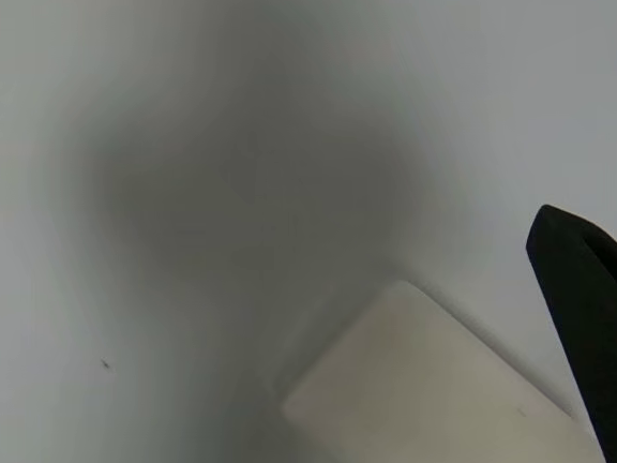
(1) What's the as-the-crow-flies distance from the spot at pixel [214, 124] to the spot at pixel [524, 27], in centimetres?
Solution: Approximately 12.8 centimetres
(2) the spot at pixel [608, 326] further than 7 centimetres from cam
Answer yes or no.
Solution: Yes
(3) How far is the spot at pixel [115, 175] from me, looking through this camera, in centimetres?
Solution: Approximately 26.7 centimetres
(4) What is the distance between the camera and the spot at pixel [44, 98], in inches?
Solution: Approximately 10.7 inches
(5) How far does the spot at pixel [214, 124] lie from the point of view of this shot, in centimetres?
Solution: Approximately 27.6 centimetres
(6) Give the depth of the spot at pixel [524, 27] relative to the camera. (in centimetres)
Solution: Approximately 29.7 centimetres
